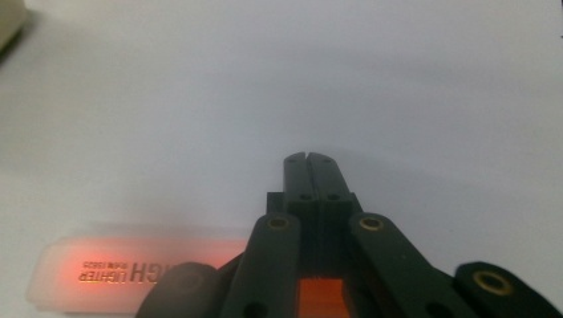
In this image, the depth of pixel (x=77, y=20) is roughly 174 mm.
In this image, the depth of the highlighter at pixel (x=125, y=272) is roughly 93 mm.
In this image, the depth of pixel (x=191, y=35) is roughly 164 mm.
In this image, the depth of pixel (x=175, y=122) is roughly 141 mm.
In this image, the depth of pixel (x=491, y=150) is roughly 126 mm.
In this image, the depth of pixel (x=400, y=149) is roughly 128 mm.
